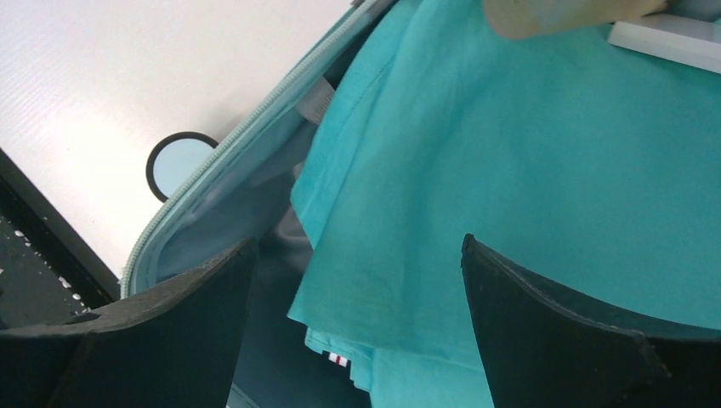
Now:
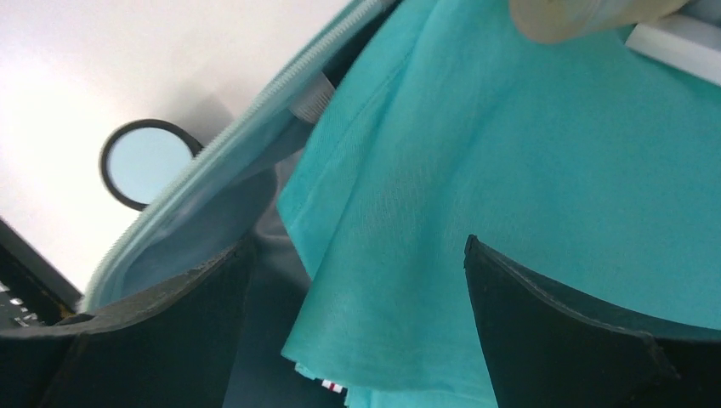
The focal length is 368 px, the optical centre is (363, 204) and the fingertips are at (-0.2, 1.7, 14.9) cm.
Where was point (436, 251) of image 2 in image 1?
[428, 228]
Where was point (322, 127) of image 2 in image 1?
[325, 124]
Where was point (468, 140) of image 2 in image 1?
[453, 128]
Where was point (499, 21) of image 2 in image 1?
[475, 22]
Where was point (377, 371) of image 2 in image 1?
[371, 327]
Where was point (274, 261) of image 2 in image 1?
[292, 260]
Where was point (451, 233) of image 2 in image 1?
[437, 213]
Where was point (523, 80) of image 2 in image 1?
[503, 74]
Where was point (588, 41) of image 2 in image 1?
[566, 38]
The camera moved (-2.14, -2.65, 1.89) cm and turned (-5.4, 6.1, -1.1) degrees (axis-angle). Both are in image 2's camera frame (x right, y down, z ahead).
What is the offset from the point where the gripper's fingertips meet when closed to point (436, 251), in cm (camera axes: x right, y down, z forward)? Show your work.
Match in image 1: (428, 228)
Lens distortion: small
Corrected for the turn = (428, 228) rotated by (5.4, -6.1, 1.1) degrees = (388, 194)
Shift in y = 194 - 251 = -57 px
Pixels from centre = 194 - 204 = -10 px
Depth = (focal length * move down - pixels from centre * move ahead) / shift = (368 * (-2.65) - (-10) * 1.89) / (-57) = (-975.2 - (-18.9)) / (-57) = -956.3 / (-57) = 16.8 cm
Right of the camera = (x - centre x) * depth / focal length = (436 - 363) * 16.8 / 368 = 3.3 cm
Down from the camera = (y - centre y) * depth / focal length = (251 - 204) * 16.8 / 368 = 2.1 cm
Offset = (right, down, depth) - fingertips = (3.3, 2.1, 16.8) - (-0.2, 1.7, 14.9) = (3.5, 0.4, 1.9) cm
Between the fingers? maybe
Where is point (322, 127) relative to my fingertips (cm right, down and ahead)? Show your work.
Match in image 1: (325, 124)
Lens distortion: small
Corrected for the turn = (325, 124) rotated by (5.4, -6.1, 1.1) degrees = (285, 84)
Shift in y = 84 - 127 = -43 px
Pixels from centre = 84 - 204 = -120 px
Depth = (focal length * move down - pixels from centre * move ahead) / shift = (368 * (-2.65) - (-120) * 1.89) / (-43) = (-975.2 - (-226.8)) / (-43) = -748.4 / (-43) = 17.4 cm
Right of the camera = (x - centre x) * depth / focal length = (322 - 363) * 17.4 / 368 = -1.9 cm
Down from the camera = (y - centre y) * depth / focal length = (127 - 204) * 17.4 / 368 = -3.6 cm
Offset = (right, down, depth) - fingertips = (-1.9, -3.6, 17.4) - (-0.2, 1.7, 14.9) = (-1.7, -5.3, 2.5) cm
Between the fingers? no
